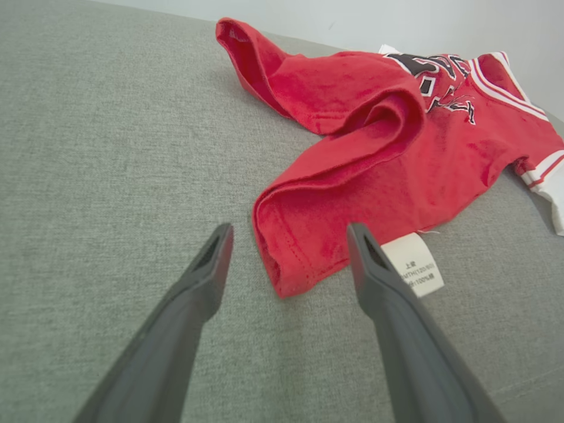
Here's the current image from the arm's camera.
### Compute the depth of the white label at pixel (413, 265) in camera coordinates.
About 15.5 cm.

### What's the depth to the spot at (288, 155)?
About 17.2 cm from the camera.

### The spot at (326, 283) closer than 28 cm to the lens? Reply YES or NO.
YES

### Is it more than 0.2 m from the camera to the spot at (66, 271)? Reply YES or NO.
NO

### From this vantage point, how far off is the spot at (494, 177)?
Its depth is about 21.4 cm.

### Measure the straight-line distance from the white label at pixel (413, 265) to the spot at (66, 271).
I get 16.0 cm.

